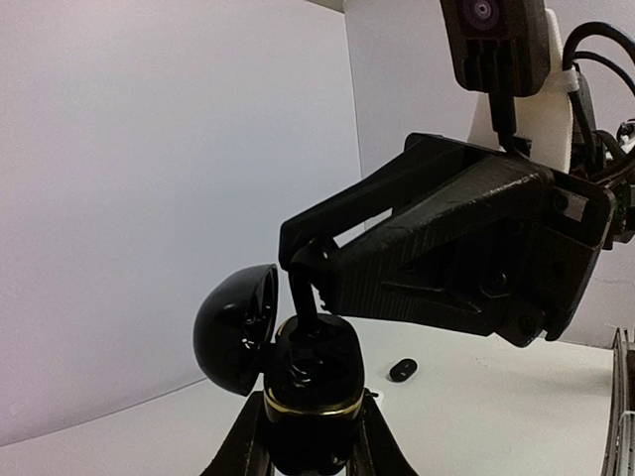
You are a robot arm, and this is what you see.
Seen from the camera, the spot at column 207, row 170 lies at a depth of 65.6 centimetres.
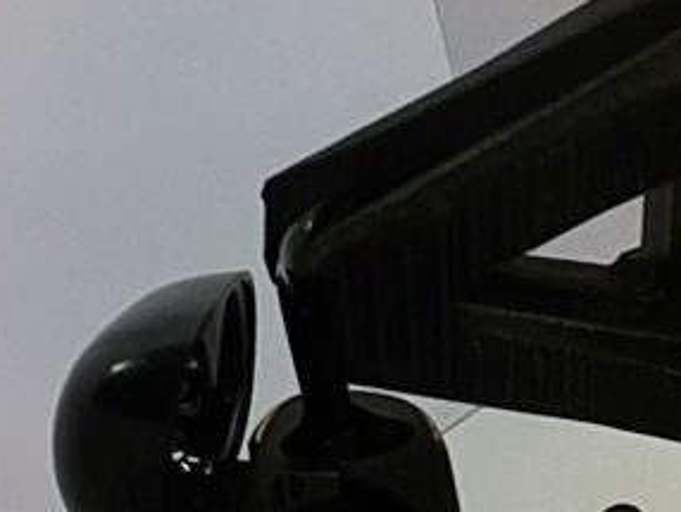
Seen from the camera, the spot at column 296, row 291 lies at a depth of 8.8 centimetres.
